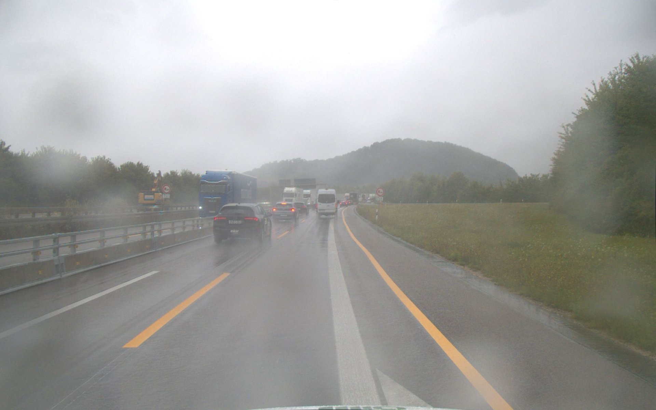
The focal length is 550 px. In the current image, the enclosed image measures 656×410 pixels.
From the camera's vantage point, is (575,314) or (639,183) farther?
(639,183)

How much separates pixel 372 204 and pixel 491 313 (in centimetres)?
4046

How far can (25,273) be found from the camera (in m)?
9.38

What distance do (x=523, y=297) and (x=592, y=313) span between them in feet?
6.70

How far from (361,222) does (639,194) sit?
24186mm

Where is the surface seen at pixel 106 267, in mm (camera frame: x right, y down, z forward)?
(-5326, 1463, 12955)

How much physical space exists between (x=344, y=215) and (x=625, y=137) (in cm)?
2286

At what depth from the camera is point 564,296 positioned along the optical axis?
8726 millimetres

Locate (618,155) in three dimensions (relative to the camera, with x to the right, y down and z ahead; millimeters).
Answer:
(16011, -2452, 30955)

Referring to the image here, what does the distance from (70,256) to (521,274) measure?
30.5 feet

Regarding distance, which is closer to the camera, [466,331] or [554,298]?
[466,331]

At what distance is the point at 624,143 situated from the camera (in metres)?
34.7

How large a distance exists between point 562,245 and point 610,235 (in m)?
7.10

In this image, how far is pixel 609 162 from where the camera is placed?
31.9m

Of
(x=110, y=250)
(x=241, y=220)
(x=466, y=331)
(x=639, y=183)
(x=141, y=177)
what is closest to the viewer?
(x=466, y=331)

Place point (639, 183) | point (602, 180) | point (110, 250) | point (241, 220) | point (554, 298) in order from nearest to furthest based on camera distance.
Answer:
point (554, 298) < point (110, 250) < point (241, 220) < point (639, 183) < point (602, 180)

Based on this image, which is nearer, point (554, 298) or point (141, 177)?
point (554, 298)

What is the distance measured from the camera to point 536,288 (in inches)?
378

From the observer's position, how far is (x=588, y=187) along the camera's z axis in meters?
31.6

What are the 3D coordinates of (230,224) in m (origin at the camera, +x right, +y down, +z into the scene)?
(-3.53, 0.76, 18.84)

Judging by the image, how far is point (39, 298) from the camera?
9.90 meters

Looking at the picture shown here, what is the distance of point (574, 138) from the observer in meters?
41.0

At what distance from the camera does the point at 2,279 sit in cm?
909
